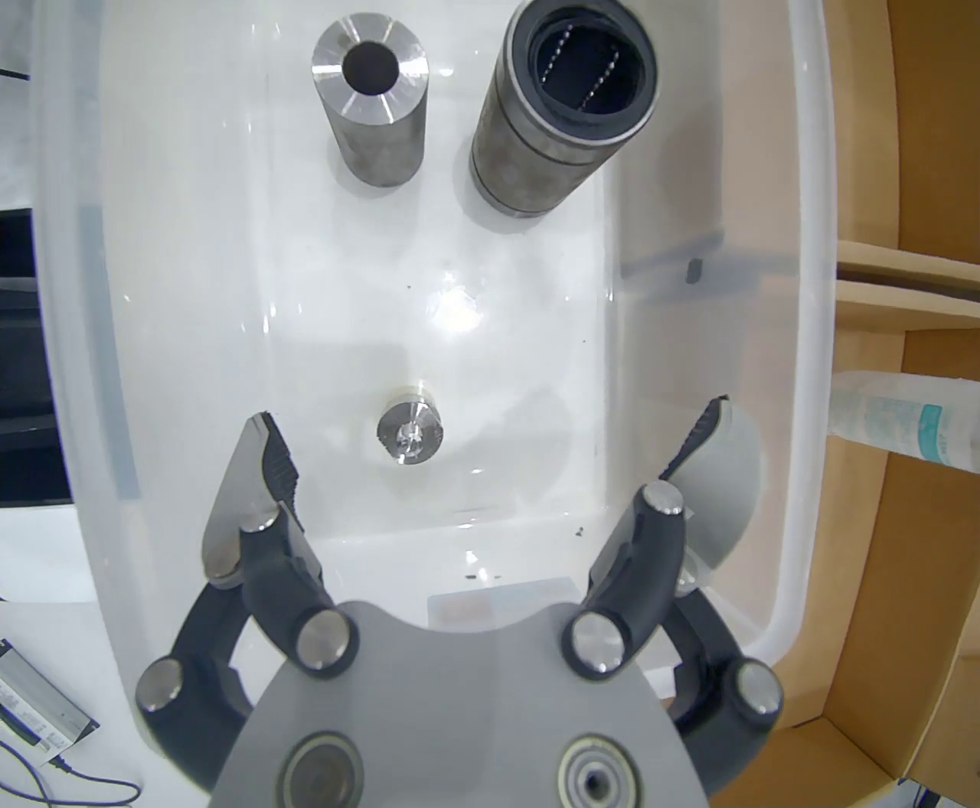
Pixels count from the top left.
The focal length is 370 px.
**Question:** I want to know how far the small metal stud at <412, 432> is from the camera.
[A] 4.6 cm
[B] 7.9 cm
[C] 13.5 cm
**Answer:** [C]

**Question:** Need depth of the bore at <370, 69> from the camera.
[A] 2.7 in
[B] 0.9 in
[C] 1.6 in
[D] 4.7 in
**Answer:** [D]

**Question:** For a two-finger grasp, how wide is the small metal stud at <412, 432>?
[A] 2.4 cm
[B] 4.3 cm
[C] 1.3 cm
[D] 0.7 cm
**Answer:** [A]

